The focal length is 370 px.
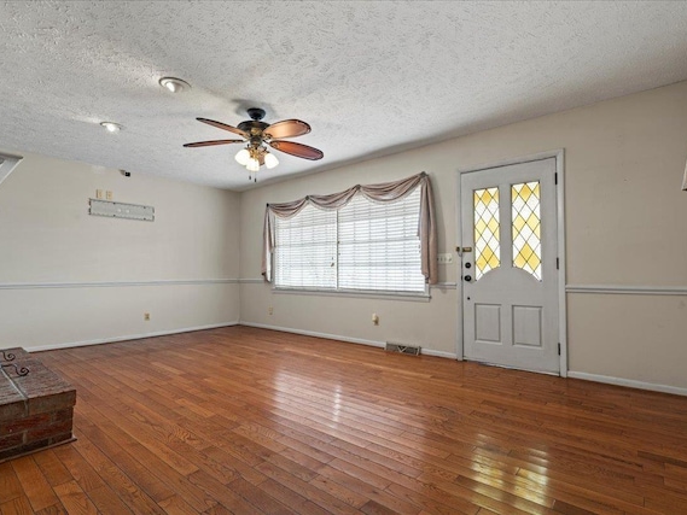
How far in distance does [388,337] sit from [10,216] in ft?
16.4

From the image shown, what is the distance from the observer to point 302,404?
113 inches

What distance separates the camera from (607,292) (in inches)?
128

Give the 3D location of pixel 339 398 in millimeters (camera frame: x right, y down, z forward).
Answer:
(-28, 1156, 3000)

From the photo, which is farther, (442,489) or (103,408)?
(103,408)

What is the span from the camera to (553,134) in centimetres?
358

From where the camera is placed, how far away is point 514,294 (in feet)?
12.4

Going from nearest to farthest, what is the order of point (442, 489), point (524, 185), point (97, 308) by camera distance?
point (442, 489) < point (524, 185) < point (97, 308)

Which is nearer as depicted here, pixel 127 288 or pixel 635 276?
pixel 635 276

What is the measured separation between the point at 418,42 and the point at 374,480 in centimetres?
269

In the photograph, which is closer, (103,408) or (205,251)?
(103,408)

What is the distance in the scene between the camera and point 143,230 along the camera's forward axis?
586cm

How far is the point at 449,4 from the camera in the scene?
2.13 metres

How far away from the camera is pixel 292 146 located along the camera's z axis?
3537 millimetres

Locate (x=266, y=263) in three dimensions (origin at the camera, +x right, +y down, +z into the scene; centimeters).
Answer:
(-136, 11, 649)

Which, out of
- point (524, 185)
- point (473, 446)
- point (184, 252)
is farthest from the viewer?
point (184, 252)

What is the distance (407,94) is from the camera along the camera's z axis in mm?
3225

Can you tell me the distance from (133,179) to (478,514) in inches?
241

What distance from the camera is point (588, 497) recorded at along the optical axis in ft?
5.44

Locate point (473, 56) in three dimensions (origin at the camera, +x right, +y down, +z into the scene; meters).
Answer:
(0.95, -1.46, 2.63)

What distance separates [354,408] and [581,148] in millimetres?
3149

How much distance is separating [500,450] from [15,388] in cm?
300

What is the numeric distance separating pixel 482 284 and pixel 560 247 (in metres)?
0.86
